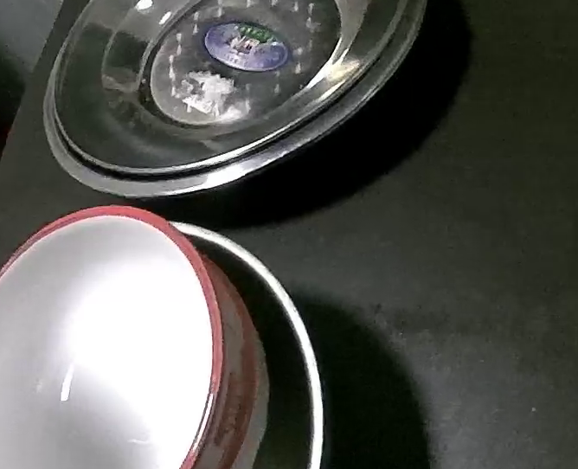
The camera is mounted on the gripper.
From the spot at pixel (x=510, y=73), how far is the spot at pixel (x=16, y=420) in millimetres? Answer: 203 millimetres.
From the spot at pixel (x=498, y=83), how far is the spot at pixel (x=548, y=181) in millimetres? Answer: 47 millimetres.
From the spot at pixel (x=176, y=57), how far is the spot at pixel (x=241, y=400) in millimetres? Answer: 199 millimetres.
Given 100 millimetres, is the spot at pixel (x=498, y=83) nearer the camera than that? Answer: No.
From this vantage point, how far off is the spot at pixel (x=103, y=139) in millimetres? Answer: 249 millimetres.
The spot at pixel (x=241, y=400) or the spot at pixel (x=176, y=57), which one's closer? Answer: The spot at pixel (x=241, y=400).
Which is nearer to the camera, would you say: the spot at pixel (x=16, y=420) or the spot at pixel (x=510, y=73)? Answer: The spot at pixel (x=16, y=420).
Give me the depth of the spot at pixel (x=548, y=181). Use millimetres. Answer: 202 millimetres.
